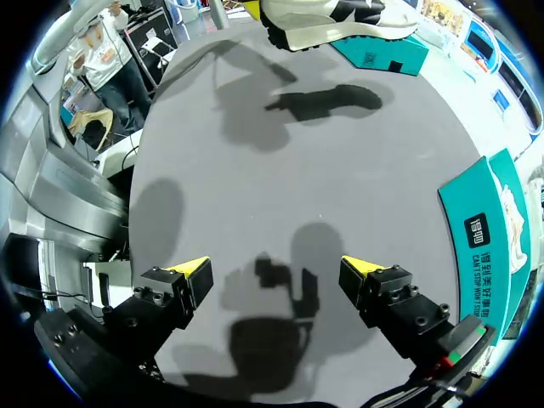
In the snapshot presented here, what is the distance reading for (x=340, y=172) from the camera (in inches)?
11.01

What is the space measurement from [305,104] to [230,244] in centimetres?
30.1

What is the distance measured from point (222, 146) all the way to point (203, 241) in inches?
6.72

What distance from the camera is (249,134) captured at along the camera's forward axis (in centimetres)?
31.7

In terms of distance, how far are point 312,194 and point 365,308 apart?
208 millimetres

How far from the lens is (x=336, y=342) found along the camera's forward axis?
0.186 metres

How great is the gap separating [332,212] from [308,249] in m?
0.066

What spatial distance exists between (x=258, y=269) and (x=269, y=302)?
0.050 meters

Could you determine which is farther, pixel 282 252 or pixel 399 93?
pixel 399 93

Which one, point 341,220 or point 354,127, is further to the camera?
point 354,127

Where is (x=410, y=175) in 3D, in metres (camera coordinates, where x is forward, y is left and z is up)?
(0.269, -0.252, 0.037)

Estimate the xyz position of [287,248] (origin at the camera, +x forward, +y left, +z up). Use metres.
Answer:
(0.243, -0.017, -0.074)

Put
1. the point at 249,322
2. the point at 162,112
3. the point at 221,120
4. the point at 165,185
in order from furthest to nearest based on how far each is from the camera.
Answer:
the point at 162,112
the point at 221,120
the point at 165,185
the point at 249,322

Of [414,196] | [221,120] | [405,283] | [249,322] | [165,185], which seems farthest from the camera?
[221,120]

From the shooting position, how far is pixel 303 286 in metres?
0.223

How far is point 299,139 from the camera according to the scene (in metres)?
0.306

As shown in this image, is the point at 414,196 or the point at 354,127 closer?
the point at 414,196

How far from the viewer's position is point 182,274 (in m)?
0.074

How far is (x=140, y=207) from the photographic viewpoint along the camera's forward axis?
279 mm

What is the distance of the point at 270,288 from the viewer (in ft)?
0.737

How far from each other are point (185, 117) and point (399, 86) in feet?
1.946

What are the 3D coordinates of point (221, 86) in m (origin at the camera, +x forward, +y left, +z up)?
(0.383, 0.137, 0.277)

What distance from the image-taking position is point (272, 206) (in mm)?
266
